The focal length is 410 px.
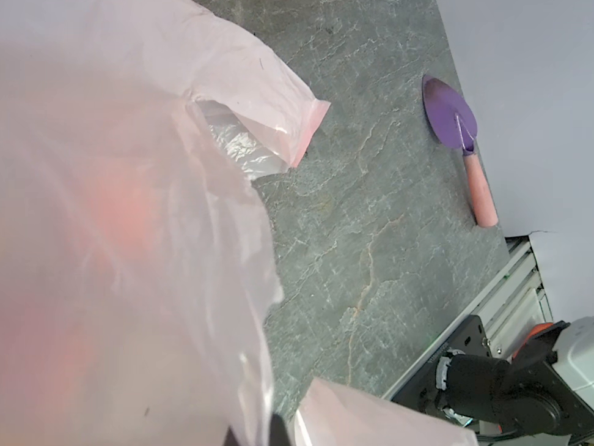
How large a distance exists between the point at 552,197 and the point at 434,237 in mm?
250

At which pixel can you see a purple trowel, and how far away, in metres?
[450, 114], 0.577 metres

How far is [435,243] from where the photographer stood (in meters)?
0.54

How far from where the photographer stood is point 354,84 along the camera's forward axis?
1.552ft

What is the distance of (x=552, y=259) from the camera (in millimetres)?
705

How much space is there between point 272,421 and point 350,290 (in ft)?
1.12

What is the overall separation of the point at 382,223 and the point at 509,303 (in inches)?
11.46

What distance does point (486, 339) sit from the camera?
577 mm

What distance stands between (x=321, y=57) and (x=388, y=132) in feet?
0.40

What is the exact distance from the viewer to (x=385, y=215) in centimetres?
48.1

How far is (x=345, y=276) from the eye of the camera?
16.72 inches

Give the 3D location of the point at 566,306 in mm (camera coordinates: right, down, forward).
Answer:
(423, 123, 725)

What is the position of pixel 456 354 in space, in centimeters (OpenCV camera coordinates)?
(17.8, 14.0, 50.5)

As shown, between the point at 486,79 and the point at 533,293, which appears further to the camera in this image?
the point at 533,293

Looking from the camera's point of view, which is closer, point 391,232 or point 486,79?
point 391,232

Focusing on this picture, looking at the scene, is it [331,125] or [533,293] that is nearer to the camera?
[331,125]

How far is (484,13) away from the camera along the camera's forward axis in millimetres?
621

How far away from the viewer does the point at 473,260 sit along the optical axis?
597 mm
